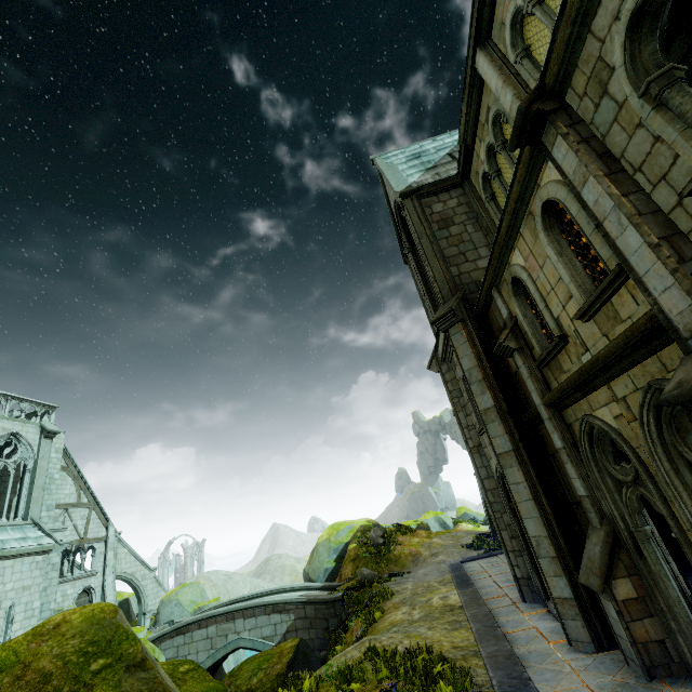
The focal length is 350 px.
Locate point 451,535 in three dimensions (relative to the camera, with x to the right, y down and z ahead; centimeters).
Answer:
(802, 1444, 2633)

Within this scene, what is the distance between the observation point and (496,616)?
407 inches

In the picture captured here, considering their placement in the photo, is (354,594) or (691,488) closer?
(691,488)

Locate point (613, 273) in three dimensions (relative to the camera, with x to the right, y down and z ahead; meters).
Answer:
(3.69, -1.01, 4.77)

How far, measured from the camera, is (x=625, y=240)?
167 inches

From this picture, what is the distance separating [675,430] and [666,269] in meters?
2.52

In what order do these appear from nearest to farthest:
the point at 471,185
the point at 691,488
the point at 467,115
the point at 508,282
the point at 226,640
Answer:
the point at 691,488 < the point at 508,282 < the point at 467,115 < the point at 471,185 < the point at 226,640

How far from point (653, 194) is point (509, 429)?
21.7ft

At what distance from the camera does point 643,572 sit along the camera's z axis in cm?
628

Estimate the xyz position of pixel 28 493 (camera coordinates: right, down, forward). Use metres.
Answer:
(-17.05, 7.93, 18.59)

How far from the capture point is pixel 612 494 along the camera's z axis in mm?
6762

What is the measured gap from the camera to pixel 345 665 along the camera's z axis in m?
8.16

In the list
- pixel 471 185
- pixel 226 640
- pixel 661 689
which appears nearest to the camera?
pixel 661 689

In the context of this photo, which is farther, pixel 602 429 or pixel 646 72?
pixel 602 429

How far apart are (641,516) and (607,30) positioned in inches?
295

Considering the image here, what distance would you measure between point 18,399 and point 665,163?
89.8 feet

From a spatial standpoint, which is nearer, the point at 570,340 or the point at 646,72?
the point at 646,72

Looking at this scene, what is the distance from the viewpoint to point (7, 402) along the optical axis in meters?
18.8

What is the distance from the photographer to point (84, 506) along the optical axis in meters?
25.0

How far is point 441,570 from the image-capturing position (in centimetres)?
1878

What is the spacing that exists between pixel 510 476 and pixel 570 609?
2.85 metres

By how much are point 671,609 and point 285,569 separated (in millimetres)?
69439

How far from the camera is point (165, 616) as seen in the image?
2348 centimetres
